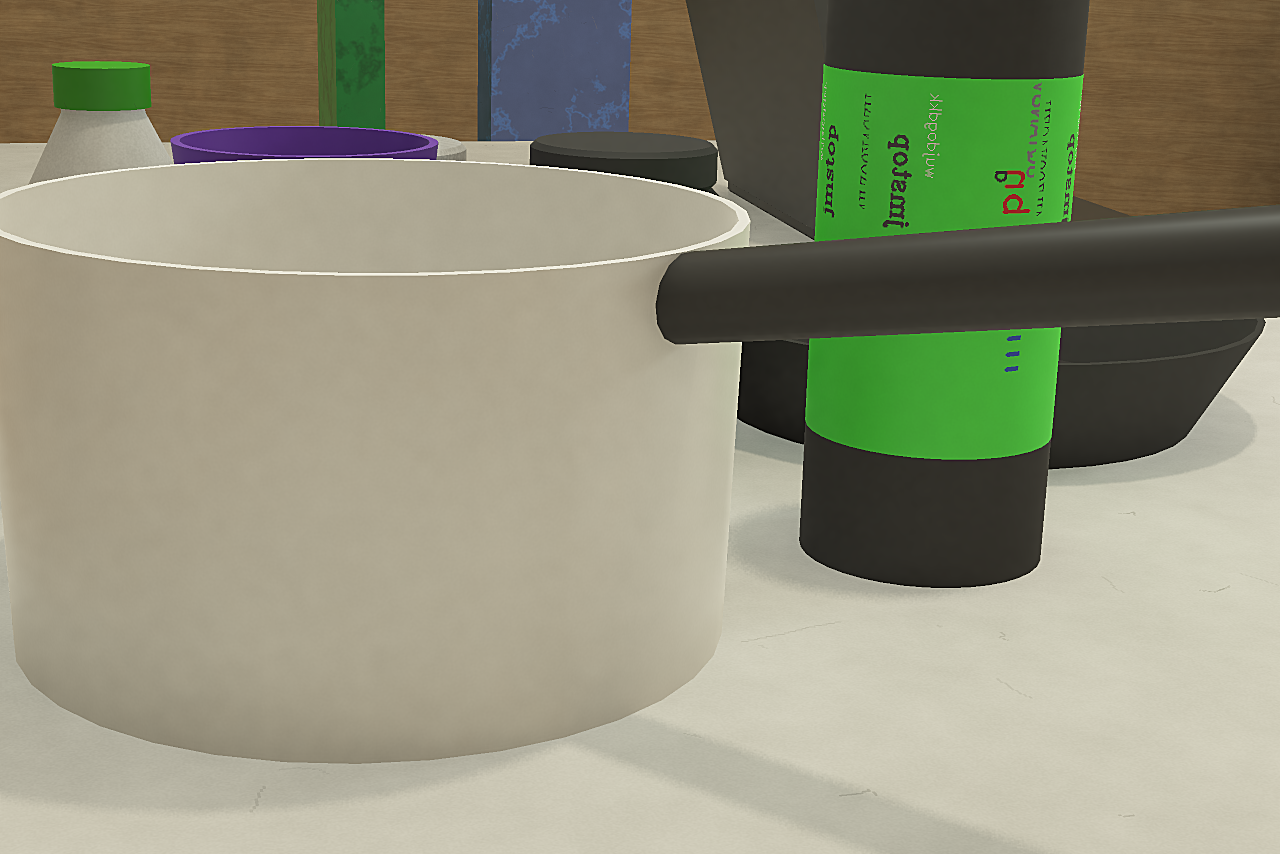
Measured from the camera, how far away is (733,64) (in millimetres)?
1246

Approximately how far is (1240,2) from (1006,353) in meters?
3.209

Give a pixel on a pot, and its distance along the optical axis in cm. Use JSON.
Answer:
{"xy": [443, 429], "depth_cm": 41.3}

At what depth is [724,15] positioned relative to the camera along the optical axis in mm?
1232

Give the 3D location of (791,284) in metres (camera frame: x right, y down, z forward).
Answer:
(0.034, -0.032, 0.414)

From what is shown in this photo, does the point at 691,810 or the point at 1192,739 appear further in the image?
the point at 1192,739

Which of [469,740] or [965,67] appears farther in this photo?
[965,67]

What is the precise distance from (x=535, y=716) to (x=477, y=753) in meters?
0.016

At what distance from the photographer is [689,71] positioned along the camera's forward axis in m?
3.610

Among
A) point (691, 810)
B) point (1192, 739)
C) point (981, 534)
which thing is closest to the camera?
point (691, 810)

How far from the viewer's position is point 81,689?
450 millimetres

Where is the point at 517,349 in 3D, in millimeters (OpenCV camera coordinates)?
(-27, -17, 414)

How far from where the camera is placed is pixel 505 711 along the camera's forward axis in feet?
1.438

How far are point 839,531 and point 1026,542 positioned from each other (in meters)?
0.057

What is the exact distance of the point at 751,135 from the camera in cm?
125.2

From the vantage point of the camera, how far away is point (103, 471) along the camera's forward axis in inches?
16.78

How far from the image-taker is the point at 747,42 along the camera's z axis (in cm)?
119.2
